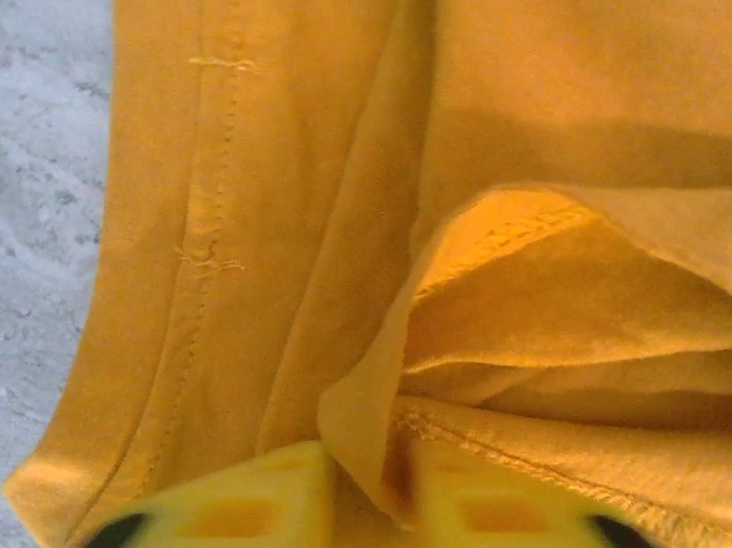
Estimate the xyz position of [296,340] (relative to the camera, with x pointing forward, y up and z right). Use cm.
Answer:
(9.9, -1.4, -1.4)

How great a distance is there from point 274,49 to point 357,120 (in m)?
0.021

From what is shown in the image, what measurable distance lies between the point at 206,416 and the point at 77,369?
28mm

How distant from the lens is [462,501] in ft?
0.224

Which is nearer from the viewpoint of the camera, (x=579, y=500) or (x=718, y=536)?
(x=579, y=500)

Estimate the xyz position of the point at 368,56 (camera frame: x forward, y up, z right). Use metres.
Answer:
(0.097, 0.043, 0.000)

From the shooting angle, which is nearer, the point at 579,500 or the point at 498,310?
the point at 579,500

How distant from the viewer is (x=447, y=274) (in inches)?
3.71

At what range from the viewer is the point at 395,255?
97 mm

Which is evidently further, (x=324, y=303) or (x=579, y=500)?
(x=324, y=303)

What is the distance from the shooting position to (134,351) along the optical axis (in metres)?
0.099

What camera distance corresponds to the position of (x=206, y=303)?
10.0cm

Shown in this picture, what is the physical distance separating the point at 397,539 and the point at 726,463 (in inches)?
2.55

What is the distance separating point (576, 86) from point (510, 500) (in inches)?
2.99

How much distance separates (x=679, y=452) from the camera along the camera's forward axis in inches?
3.71

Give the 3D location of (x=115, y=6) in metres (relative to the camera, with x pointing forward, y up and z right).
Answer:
(0.091, 0.050, -0.047)

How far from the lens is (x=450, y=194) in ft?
0.309

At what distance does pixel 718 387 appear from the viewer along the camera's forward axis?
9.6 centimetres

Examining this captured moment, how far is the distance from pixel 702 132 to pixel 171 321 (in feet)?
0.367

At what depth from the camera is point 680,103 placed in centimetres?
9.5

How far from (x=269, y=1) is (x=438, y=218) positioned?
0.170 feet
